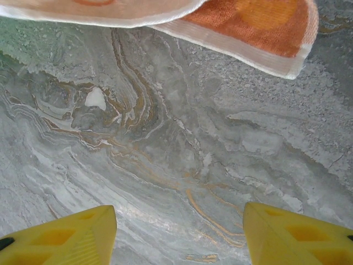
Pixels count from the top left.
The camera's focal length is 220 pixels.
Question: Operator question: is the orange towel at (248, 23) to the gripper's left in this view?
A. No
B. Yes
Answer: A

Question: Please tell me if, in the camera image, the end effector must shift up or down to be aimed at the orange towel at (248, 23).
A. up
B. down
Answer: A

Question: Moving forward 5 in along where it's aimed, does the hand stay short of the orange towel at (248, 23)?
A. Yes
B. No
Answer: B

